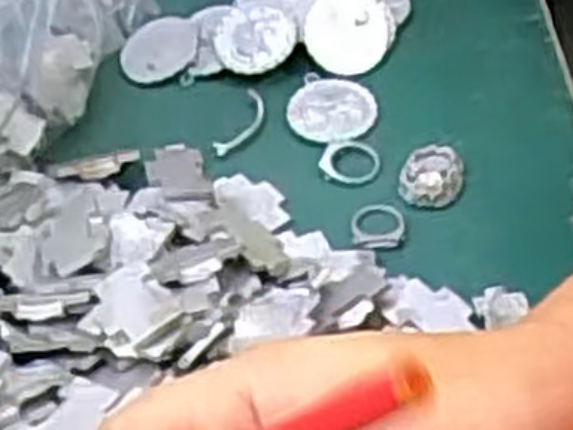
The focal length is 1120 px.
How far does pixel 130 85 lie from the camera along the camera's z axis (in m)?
0.51

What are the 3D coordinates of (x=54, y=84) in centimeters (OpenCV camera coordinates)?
(-9.8, -5.5, 47.7)

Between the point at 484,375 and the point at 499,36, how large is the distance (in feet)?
0.93

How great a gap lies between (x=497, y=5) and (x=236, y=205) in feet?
0.53

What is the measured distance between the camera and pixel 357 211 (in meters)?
0.44

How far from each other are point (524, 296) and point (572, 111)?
97mm

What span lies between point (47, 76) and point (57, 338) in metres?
0.14

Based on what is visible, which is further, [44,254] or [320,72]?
[320,72]

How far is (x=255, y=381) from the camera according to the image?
24.5cm

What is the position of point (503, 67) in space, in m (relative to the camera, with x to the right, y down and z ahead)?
(0.095, -0.064, 0.486)

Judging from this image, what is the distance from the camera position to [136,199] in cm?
44.1

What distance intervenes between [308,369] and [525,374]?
0.05 m

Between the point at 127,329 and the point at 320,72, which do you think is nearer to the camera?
the point at 127,329

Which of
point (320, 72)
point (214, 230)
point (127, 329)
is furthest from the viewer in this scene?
point (320, 72)

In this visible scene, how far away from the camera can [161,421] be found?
0.25 meters

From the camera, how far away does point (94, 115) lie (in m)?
0.49

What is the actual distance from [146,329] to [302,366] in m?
0.13

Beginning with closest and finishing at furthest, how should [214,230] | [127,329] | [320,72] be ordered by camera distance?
[127,329] < [214,230] < [320,72]

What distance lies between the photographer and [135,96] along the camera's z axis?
500 millimetres

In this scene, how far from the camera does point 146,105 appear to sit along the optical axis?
496 mm

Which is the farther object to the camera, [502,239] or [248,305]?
[502,239]

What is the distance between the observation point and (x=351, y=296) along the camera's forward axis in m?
0.40

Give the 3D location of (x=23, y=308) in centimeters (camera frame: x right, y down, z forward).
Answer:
(-9.0, 3.2, 38.6)
